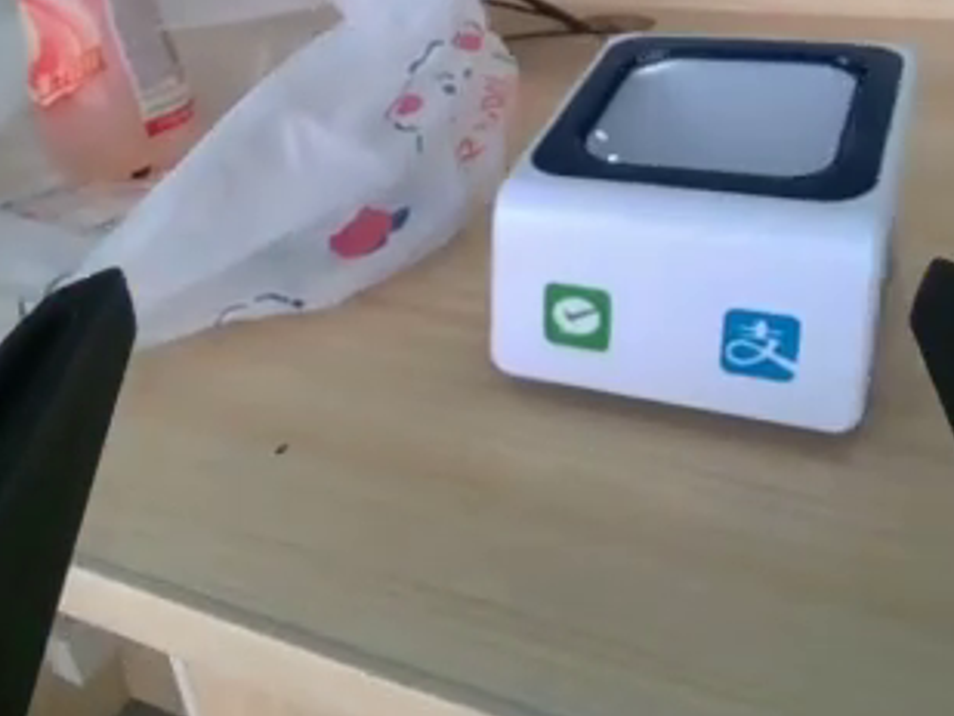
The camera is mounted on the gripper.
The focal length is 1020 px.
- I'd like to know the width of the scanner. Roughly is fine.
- ~4 in
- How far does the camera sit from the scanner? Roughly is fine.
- ~10 in
